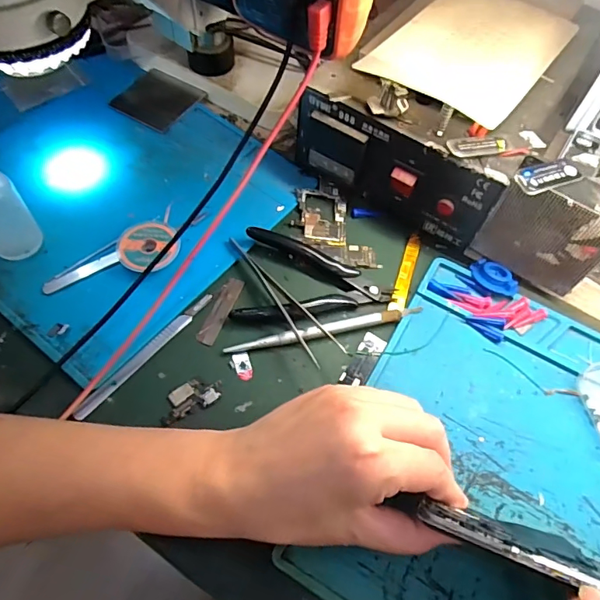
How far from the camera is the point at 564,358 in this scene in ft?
1.11

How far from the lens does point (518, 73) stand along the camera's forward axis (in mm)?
337

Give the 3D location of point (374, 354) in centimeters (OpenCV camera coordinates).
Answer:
(5.2, 3.8, 33.3)

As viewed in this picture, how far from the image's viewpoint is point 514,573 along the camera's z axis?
26.9 cm

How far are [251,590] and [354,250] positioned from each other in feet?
0.78

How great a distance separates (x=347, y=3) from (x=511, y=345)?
0.24 metres

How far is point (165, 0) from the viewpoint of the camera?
1.113 feet

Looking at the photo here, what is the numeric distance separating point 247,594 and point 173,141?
348 mm

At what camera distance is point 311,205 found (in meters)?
0.40

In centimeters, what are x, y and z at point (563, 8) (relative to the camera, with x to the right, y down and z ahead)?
(21.5, -23.8, 38.9)

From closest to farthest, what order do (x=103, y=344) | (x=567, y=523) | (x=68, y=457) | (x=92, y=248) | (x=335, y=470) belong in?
(x=335, y=470)
(x=68, y=457)
(x=567, y=523)
(x=103, y=344)
(x=92, y=248)

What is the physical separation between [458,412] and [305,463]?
135 mm

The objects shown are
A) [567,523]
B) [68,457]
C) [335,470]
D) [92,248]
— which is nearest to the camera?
[335,470]

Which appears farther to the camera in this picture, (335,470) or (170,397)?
(170,397)

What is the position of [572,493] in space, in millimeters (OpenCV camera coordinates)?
(168, 119, 293)

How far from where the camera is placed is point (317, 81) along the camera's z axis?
0.35m

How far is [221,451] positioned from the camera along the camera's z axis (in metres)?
0.25

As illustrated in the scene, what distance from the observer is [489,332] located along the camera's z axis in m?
0.34

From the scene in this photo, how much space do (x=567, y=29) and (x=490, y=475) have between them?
33.9cm

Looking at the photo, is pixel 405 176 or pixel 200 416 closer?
pixel 200 416

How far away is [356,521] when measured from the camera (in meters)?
0.24

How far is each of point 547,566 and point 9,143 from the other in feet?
1.57

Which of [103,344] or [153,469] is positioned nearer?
[153,469]
